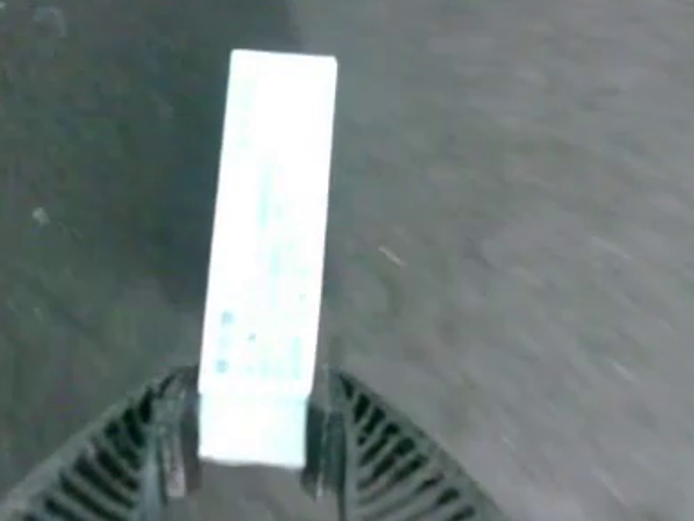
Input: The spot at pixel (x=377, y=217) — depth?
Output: 17.9 cm
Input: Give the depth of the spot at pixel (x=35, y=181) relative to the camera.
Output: 17.7 cm
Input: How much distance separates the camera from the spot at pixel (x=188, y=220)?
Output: 17.8 cm
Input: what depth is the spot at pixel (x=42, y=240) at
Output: 17.8 cm
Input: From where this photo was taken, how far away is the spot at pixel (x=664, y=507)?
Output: 18.5 cm
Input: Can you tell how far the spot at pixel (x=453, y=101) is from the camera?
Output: 17.9 cm
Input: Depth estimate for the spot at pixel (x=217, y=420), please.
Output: 12.5 cm
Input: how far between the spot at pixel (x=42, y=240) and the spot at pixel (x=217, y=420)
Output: 7.7 cm
